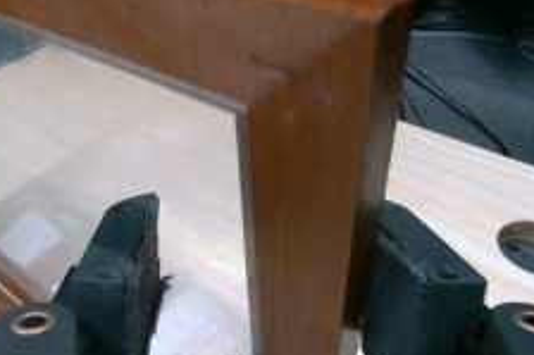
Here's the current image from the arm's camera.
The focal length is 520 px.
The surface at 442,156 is 0 mm above the tabletop.
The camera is 268 mm above the tabletop.
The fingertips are 187 mm off the tabletop.
